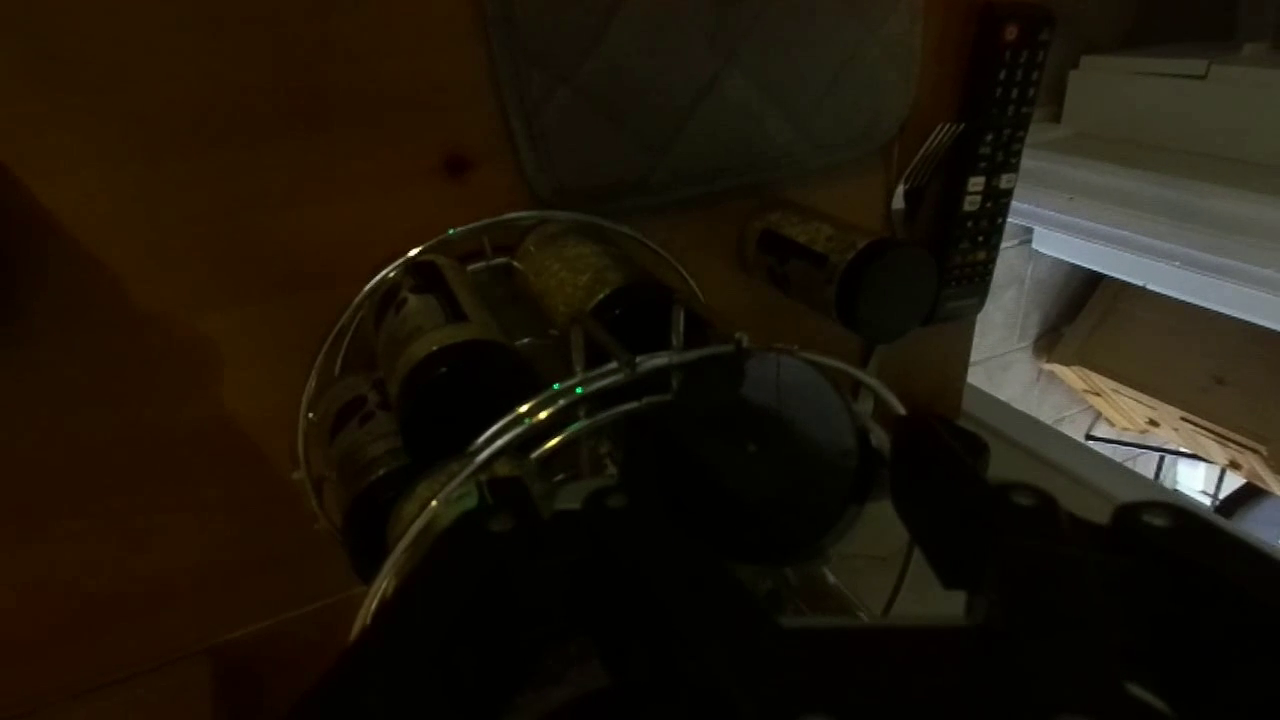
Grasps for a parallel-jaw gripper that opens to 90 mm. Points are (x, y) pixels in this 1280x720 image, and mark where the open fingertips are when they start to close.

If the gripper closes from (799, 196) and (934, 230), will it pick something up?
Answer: No

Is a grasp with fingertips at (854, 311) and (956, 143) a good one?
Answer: No

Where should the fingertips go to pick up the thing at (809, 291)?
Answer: [[815, 338], [887, 204]]

